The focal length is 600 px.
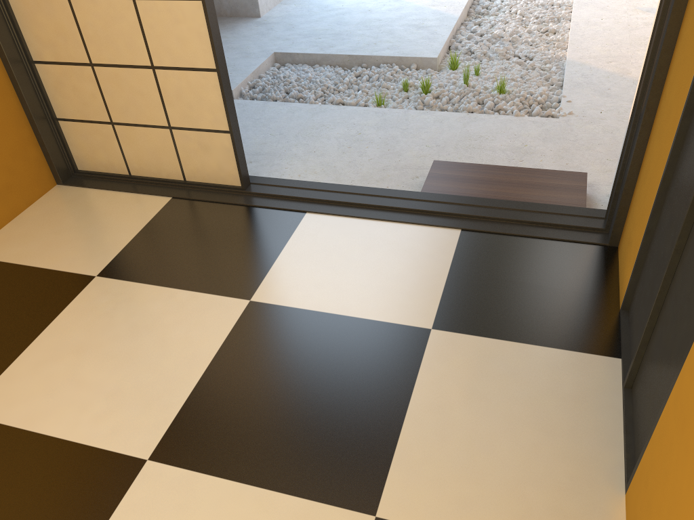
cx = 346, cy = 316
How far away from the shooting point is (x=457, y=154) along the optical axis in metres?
3.13

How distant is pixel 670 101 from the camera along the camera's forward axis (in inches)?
66.9

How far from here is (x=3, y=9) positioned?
2448 millimetres

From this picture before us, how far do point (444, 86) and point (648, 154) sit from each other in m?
2.20

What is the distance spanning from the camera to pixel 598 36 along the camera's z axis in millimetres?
4280

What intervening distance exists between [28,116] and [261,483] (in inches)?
83.1

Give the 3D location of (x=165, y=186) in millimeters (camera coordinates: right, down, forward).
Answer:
(-857, -613, 2818)

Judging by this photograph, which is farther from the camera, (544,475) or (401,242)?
(401,242)

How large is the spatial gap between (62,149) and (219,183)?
80cm

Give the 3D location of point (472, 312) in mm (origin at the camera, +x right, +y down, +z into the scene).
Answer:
(424, -14, 2030)

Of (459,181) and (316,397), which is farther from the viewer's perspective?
(459,181)

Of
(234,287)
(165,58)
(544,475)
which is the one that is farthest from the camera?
(165,58)

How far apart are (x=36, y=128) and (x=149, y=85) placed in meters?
0.63

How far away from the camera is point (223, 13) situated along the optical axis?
5084 mm

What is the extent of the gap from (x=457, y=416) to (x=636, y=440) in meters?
0.47

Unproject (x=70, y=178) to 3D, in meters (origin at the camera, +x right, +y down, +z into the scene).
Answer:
(-1.36, -0.68, 2.95)

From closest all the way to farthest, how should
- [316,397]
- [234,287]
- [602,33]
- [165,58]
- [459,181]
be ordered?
[316,397] → [234,287] → [165,58] → [459,181] → [602,33]

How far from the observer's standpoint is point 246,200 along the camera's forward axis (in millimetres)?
2673

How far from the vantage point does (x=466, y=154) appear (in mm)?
3123

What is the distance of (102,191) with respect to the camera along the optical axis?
284cm

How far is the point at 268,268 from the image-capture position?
2297 mm

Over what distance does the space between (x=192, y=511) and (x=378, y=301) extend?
939 millimetres

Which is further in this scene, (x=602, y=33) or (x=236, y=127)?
(x=602, y=33)
